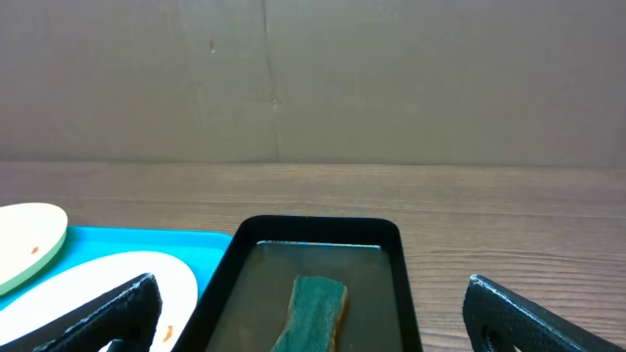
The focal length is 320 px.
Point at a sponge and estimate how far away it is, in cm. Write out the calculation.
Position in the image: (315, 312)
Endpoints: (289, 311), (337, 325)
Apparent size = √((337 - 289)² + (325 - 311)²) = 50 px
Actual size ≈ 4.4 cm
Depth = focal length × actual size / apparent size = 320 × 4.4 / 50 = 28.2 cm
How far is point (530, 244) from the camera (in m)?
0.388
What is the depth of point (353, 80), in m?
0.564
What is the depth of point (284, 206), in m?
0.496
